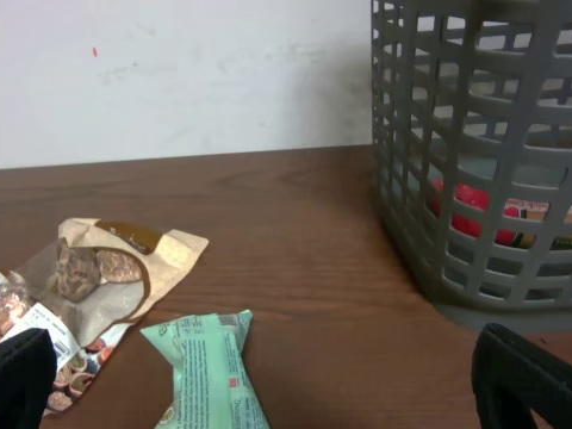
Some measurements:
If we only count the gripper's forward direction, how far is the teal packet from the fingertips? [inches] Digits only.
4.6
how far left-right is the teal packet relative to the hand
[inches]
left by 0.9
